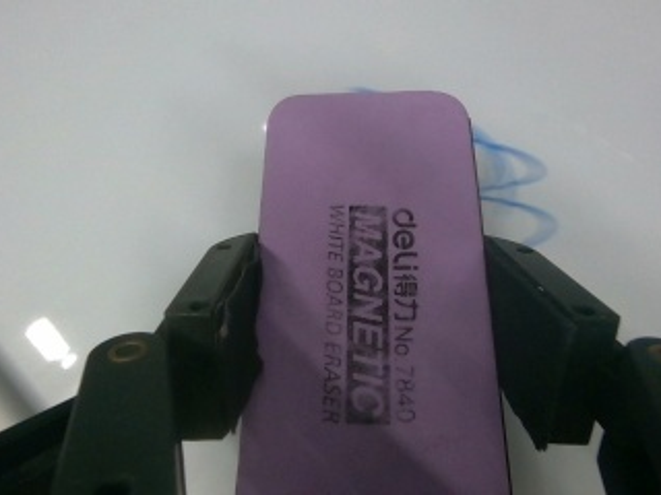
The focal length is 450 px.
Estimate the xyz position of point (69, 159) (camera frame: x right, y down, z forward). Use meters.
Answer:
(-0.088, -0.029, 0.148)

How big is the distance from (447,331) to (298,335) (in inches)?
1.07

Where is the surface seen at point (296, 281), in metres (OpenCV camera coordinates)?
(-0.007, 0.007, 0.086)

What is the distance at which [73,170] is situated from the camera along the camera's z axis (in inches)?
5.78

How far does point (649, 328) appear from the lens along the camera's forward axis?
0.388ft

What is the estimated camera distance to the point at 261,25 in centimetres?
16.4

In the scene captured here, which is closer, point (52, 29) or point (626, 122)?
point (626, 122)

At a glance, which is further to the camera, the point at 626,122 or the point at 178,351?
the point at 626,122

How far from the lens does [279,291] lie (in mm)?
86

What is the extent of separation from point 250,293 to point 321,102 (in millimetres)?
44

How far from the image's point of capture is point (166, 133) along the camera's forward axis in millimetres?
149

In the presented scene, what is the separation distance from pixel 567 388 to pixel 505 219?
72 millimetres

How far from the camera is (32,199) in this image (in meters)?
0.144

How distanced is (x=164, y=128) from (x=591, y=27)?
0.149m

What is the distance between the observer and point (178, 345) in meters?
0.067

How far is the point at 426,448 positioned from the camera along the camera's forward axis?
76 mm

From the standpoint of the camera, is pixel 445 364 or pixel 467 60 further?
pixel 467 60

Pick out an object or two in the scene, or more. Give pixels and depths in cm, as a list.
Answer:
- purple magnetic whiteboard eraser (372,279): 8.4 cm
